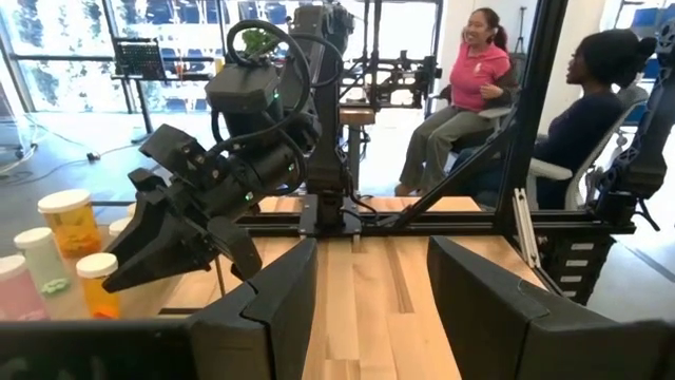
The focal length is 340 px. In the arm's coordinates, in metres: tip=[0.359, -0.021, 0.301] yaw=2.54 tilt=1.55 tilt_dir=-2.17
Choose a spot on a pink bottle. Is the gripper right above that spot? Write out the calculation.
Pink bottle: pixel (22, 304)
Going straight down, the gripper lands: below the picture
Offset right in the picture: about -0.273 m
Offset up in the picture: about 0.133 m
Picture right, in the arm's axes = (cos(yaw), sin(yaw)) = (cos(2.54), sin(2.54)) = (-0.824, 0.566)
Picture up, in the arm's axes = (-sin(yaw), cos(yaw)) = (-0.566, -0.824)
Move = offset right * picture right + offset up * picture up = -0.273 * (-0.824, 0.566) + 0.133 * (-0.566, -0.824) = (0.150, -0.264) m
New position = tip + move = (0.359, -0.021) + (0.150, -0.264) = (0.509, -0.285) m
Distance to move = sqrt(0.150^2 + (-0.264)^2) = 0.304 m
Lined up (within 0.02 m)? 0.304 >= 0.02, so no
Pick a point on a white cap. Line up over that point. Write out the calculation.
White cap: pixel (95, 265)
Going straight down, the gripper lands: below the picture
Offset right in the picture: about -0.209 m
Offset up in the picture: about 0.140 m
Picture right, in the arm's axes = (cos(yaw), sin(yaw)) = (cos(2.54), sin(2.54)) = (-0.824, 0.566)
Picture up, in the arm's axes = (-sin(yaw), cos(yaw)) = (-0.566, -0.824)
Move = offset right * picture right + offset up * picture up = -0.209 * (-0.824, 0.566) + 0.140 * (-0.566, -0.824) = (0.093, -0.234) m
New position = tip + move = (0.359, -0.021) + (0.093, -0.234) = (0.452, -0.255) m
Distance to move = sqrt(0.093^2 + (-0.234)^2) = 0.252 m
Lined up before moving (within 0.02 m)? 0.252 >= 0.02, so no
